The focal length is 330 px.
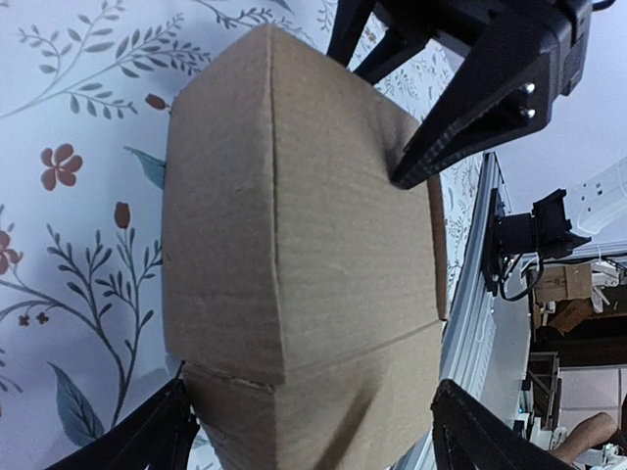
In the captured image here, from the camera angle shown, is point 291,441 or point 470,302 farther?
point 470,302

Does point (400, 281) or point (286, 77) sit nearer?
point (286, 77)

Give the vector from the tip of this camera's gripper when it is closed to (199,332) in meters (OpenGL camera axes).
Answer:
(-0.034, 0.022, 0.000)

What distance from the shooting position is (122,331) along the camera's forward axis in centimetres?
10.1

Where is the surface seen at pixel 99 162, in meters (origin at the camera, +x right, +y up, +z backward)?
(-0.076, 0.024, -0.102)

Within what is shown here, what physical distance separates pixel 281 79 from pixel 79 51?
87mm

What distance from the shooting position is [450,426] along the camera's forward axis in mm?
78

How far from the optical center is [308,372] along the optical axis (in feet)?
0.254

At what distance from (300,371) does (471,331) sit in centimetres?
35.3

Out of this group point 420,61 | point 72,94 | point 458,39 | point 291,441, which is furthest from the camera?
point 420,61

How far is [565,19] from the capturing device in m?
0.069

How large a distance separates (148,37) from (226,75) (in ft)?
0.206

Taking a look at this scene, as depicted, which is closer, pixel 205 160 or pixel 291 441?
pixel 291 441

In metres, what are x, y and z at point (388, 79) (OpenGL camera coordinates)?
(0.071, 0.136, -0.278)

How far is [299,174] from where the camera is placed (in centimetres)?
8.6

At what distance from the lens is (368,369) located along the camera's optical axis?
0.315ft

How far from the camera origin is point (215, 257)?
0.293 feet

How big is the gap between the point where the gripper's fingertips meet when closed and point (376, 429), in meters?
0.026

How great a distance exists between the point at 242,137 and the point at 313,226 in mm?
30

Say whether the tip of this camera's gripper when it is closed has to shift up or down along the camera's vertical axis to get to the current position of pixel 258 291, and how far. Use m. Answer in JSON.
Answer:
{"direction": "up", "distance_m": 0.038}

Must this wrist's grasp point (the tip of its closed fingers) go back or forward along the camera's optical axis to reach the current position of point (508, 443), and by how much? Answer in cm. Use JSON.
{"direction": "back", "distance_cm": 3.7}

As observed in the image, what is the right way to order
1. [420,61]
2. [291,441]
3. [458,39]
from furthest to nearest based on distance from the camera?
[420,61] > [458,39] > [291,441]

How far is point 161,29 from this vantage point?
12.3 cm

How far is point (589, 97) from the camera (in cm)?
42.1

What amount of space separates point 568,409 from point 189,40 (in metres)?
4.090

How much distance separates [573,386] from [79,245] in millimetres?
4132

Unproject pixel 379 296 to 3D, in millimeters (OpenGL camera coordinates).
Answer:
(23, -22, -106)
